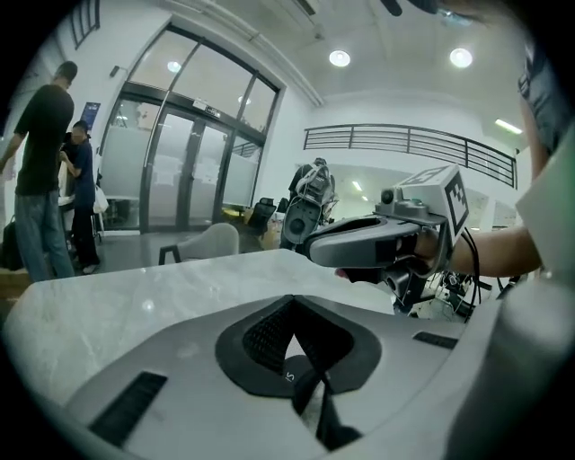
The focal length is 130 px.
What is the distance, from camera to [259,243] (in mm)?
2829

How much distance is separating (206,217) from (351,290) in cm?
312.1

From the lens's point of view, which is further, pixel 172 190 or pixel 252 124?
pixel 252 124

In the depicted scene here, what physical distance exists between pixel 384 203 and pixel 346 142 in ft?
13.203

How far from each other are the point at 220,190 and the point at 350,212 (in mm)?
4416

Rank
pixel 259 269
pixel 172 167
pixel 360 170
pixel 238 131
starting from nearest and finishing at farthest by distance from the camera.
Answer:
pixel 259 269 → pixel 172 167 → pixel 238 131 → pixel 360 170

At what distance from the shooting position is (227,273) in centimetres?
43.7

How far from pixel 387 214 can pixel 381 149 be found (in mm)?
3708

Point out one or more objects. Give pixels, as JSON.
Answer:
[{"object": "railing", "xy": [409, 139]}]

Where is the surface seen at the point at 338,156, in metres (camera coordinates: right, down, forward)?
(1.267, -1.933, 3.248)

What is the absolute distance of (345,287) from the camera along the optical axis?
503mm

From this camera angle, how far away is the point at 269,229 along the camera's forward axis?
3125 mm

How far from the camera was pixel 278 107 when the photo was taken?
9.626 feet

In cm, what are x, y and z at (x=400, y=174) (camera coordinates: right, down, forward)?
(251.4, -125.7, 249.0)

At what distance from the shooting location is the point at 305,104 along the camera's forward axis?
3454 mm

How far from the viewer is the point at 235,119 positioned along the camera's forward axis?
2436 millimetres

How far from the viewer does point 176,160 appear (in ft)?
6.350
